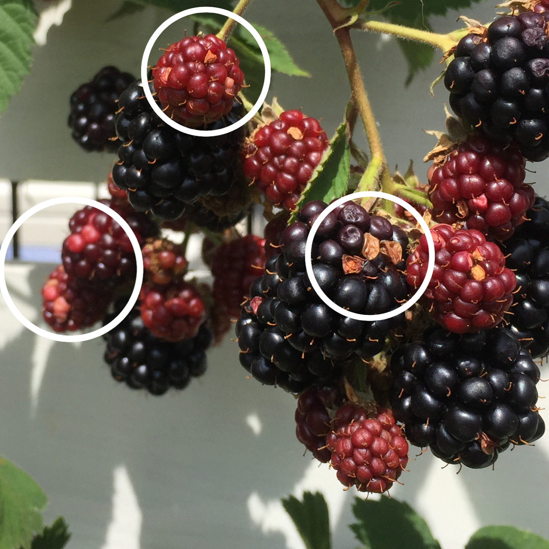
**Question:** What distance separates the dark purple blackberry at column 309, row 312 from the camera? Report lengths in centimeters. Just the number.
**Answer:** 11.6

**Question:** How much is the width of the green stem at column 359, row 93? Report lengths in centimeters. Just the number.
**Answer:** 0.2

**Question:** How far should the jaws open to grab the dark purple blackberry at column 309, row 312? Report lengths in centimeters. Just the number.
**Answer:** 1.9

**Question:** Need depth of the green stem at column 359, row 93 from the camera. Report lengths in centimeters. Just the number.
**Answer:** 13.7

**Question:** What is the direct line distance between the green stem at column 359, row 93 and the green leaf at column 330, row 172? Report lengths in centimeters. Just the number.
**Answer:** 1.5

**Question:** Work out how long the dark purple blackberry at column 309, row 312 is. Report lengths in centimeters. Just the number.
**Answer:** 2.7

